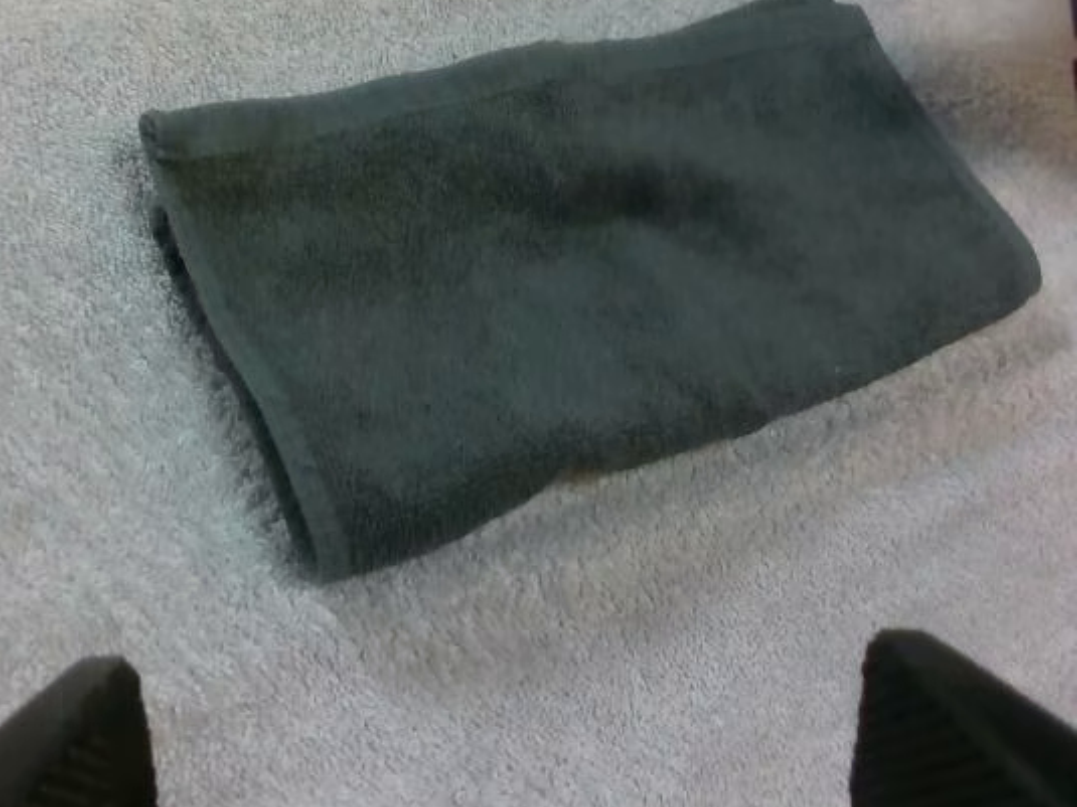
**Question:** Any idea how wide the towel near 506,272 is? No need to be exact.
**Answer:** Approximately 14 centimetres.

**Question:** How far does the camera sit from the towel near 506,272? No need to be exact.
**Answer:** Approximately 39 centimetres.

